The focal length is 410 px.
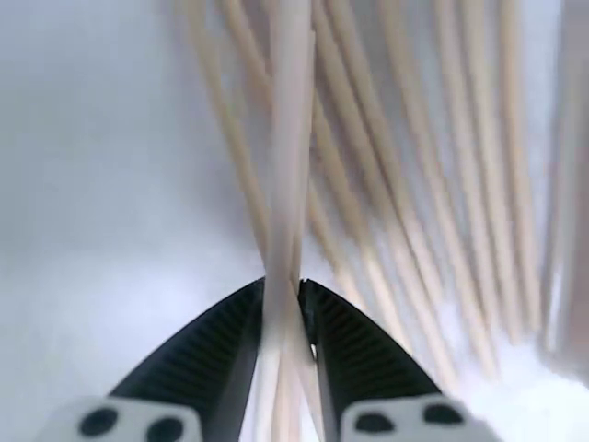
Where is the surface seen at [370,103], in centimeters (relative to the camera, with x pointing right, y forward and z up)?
(2.0, 12.3, 3.5)

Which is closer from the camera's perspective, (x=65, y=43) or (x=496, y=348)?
(x=65, y=43)

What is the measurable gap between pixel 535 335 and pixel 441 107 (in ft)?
0.30

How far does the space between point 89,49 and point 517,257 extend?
5.85 inches

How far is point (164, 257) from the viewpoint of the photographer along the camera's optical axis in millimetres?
134

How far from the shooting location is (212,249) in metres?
0.13

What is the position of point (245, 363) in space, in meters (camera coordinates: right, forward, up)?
(-0.015, 0.103, -0.035)

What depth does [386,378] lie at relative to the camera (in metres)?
0.09

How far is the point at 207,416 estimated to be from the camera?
7.8 centimetres

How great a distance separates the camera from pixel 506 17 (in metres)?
0.12

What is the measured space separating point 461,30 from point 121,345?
0.15 m

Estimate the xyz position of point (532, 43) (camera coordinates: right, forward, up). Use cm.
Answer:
(6.7, 12.2, 5.2)

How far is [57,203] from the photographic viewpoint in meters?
0.13

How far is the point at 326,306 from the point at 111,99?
0.08 metres

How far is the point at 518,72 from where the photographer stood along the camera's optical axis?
12.4cm

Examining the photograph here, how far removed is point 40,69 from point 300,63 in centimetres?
7.2

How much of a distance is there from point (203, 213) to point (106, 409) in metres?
0.07

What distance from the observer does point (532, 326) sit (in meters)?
0.15

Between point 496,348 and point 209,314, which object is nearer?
point 209,314

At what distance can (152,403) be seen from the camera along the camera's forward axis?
79 mm
